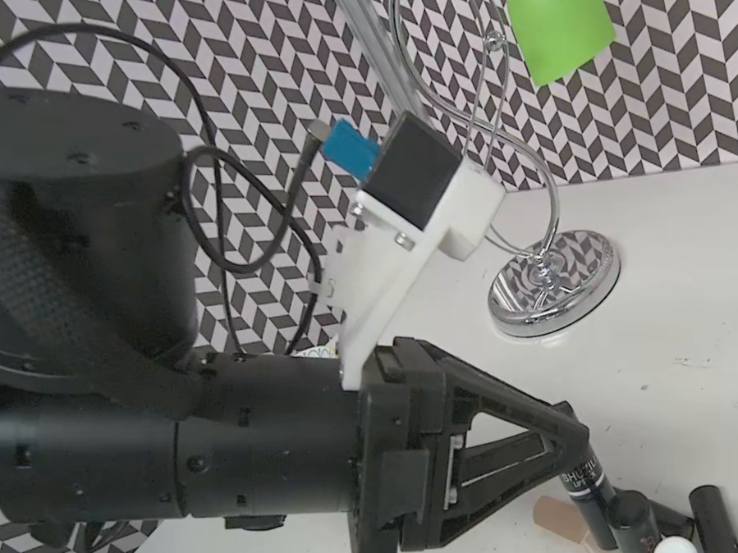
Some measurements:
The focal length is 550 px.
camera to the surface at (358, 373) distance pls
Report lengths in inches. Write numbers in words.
eight inches
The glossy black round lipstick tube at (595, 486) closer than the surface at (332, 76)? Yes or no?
yes
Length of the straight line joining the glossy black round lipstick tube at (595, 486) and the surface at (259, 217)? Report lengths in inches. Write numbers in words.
twenty-four inches
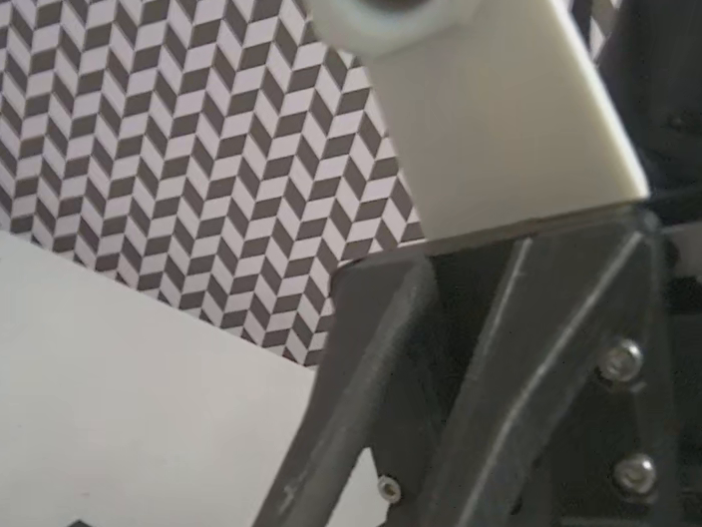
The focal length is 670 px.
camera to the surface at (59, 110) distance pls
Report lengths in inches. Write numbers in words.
twenty-seven inches
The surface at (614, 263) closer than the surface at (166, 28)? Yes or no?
yes
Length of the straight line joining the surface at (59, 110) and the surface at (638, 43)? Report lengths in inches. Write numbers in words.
twenty-five inches
